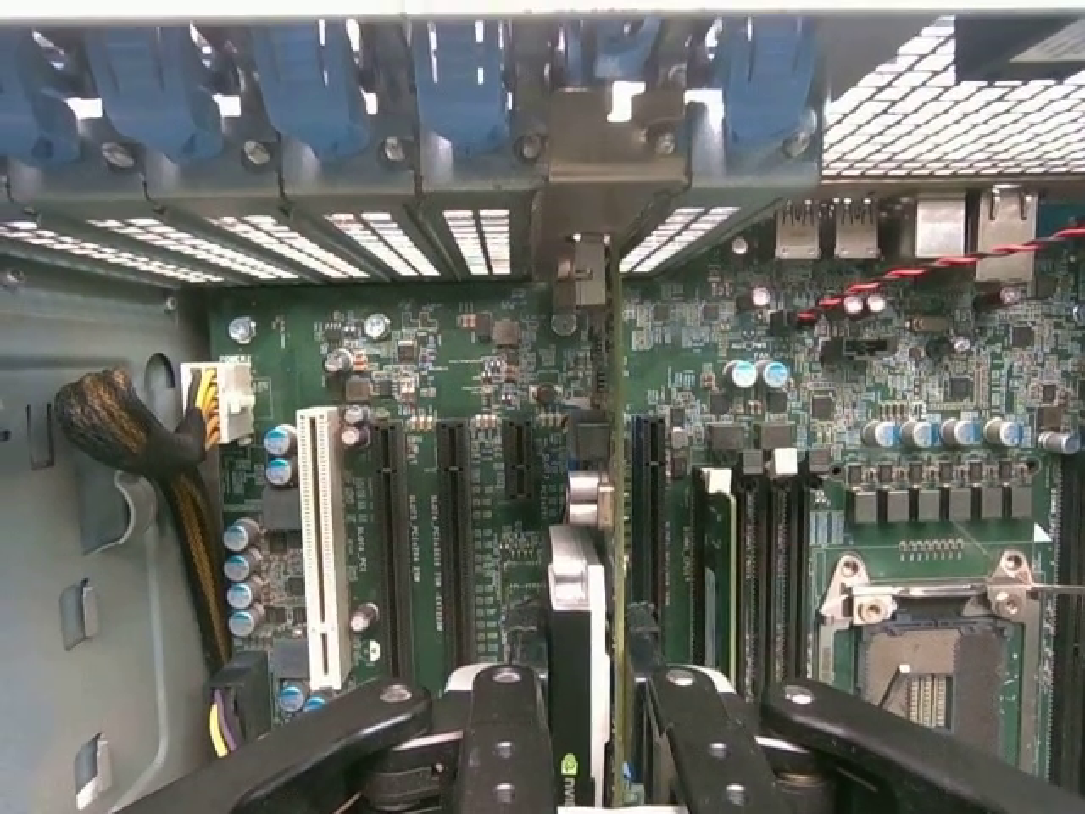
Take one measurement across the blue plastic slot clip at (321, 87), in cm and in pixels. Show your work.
Actual size ≈ 1.2 cm
Edges: (265, 101), (356, 79)
Apparent size = √((356 - 265)² + (101 - 79)²) = 94 px
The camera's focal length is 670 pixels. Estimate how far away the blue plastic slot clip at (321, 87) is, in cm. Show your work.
Depth = focal length · actual size / apparent size = 670 · 1.2 / 94 = 8.6 cm
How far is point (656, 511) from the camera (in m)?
0.212
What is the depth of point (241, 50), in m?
0.092
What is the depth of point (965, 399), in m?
0.217
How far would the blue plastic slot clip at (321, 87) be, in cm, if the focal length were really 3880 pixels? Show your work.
Depth = focal length · actual size / apparent size = 3880 · 1.2 / 94 = 49.5 cm
